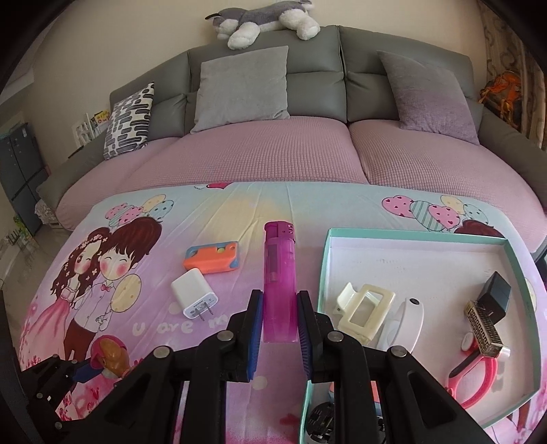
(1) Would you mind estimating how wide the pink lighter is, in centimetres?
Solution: 1.9 centimetres
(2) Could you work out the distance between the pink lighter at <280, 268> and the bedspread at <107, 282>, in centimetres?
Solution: 31.3 centimetres
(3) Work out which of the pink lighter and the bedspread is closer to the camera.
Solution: the pink lighter
